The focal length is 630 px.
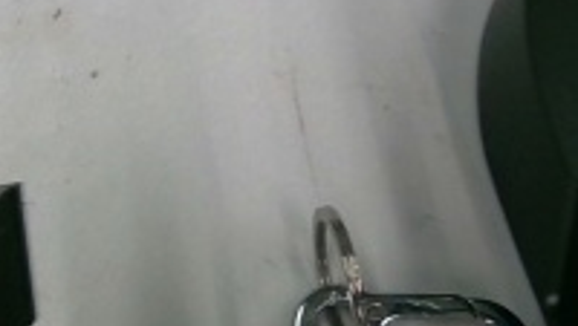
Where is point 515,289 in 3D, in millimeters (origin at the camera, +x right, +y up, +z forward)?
(48, -27, 139)

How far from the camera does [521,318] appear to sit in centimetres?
13.6

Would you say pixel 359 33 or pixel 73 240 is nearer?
pixel 73 240

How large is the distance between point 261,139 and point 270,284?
34 mm

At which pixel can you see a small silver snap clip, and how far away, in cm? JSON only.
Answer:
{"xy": [423, 307], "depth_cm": 13.2}

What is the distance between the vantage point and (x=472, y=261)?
5.53 inches

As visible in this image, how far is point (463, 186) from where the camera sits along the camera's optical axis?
0.147m

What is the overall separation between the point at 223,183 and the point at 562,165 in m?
0.069

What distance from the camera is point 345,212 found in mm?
143

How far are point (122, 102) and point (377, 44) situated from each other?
6.4 cm

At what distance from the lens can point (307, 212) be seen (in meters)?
0.142

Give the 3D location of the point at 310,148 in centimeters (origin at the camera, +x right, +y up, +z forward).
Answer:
(0.5, 0.3, 14.8)

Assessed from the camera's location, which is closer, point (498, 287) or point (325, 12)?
point (498, 287)

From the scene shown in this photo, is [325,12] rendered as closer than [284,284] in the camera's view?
No

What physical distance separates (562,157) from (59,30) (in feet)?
0.385

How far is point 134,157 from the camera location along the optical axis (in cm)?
14.4

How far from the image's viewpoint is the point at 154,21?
0.157 metres

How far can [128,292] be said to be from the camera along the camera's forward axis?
0.133 m
